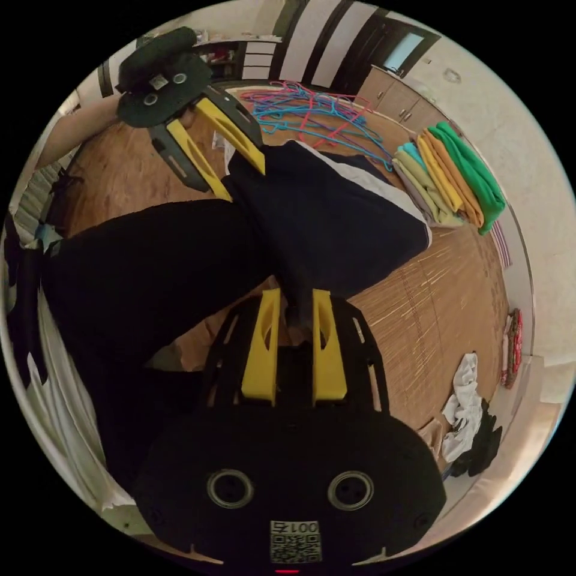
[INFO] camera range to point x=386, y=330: 10.7in
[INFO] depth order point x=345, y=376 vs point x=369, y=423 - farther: Point x=345, y=376
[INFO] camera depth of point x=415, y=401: 10.9in
